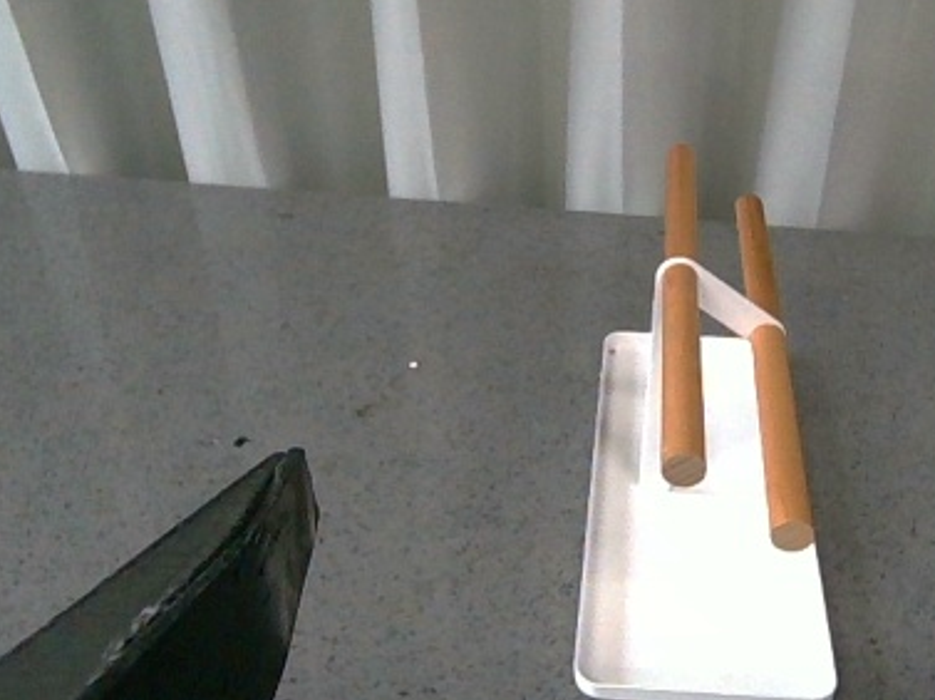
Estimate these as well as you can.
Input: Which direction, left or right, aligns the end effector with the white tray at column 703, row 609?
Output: Right
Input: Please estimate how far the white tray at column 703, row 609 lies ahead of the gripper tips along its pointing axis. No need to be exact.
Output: About 0.22 metres
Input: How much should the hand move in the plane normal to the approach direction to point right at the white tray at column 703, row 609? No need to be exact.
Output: 0.03 metres right, 0.26 metres down
